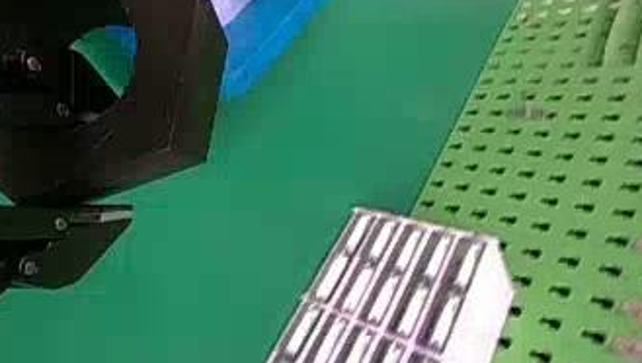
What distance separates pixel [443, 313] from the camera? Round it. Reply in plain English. Relative to the camera, pixel [443, 313] sits at a depth of 50 cm.
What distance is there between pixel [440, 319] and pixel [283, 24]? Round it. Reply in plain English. Measured in 3D, the distance from pixel [440, 319] to pixel [283, 24] is 37 cm.
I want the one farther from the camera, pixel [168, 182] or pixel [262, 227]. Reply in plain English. Checking pixel [168, 182] against pixel [262, 227], the farther from the camera turns out to be pixel [262, 227].
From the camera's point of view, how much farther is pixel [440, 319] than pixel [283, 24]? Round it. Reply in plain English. Depth-wise, pixel [440, 319] exceeds pixel [283, 24] by 12 cm.
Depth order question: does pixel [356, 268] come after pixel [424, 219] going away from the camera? No.
